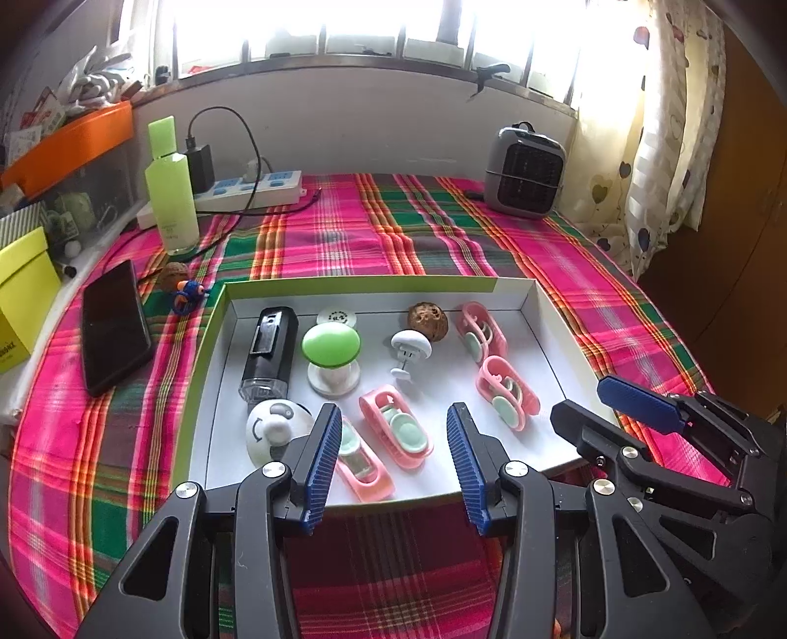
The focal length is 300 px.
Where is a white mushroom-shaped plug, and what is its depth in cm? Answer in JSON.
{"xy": [411, 344], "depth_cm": 18.5}
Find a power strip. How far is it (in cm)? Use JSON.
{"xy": [277, 189], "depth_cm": 33.8}
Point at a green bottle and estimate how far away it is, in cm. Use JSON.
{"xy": [167, 180], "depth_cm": 21.1}
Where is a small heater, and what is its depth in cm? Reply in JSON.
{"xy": [523, 183], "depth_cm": 36.5}
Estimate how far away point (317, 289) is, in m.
0.206
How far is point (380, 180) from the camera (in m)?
0.446
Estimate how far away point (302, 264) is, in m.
0.267
